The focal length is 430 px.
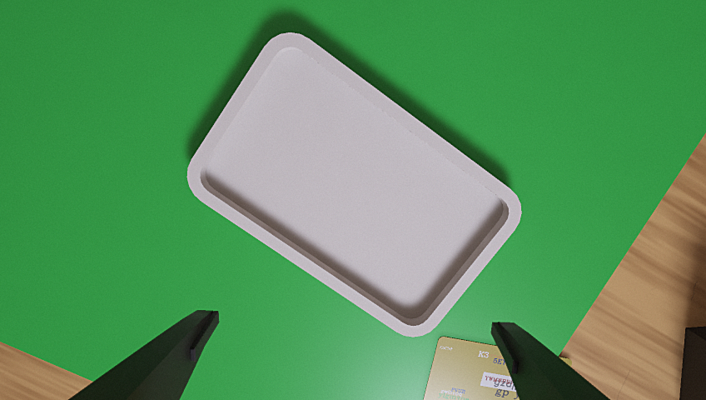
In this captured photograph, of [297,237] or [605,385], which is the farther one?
[605,385]

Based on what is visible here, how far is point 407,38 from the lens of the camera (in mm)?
235

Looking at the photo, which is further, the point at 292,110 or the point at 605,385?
the point at 605,385

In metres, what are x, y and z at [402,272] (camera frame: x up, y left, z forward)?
(-0.043, -0.029, 0.258)

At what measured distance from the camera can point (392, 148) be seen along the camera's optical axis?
0.24 meters

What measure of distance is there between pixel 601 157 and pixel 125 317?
29.8 cm

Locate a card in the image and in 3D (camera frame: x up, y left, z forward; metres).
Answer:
(469,372), at (-0.109, -0.074, 0.274)

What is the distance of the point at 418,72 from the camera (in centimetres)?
23.9

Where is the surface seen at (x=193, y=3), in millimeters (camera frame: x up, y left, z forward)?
(104, 85, 231)

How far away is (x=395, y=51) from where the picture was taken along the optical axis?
236 millimetres

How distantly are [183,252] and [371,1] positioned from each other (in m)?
0.18

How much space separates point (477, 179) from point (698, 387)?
7.45 inches

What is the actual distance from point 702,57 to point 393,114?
0.567 feet

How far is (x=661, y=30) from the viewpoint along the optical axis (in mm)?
235

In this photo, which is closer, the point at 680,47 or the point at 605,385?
the point at 680,47

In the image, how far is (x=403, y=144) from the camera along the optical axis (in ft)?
0.80

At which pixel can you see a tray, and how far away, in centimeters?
[351, 187], 24.8 centimeters

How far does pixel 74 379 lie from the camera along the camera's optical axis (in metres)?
0.28

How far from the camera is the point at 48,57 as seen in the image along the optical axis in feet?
0.78
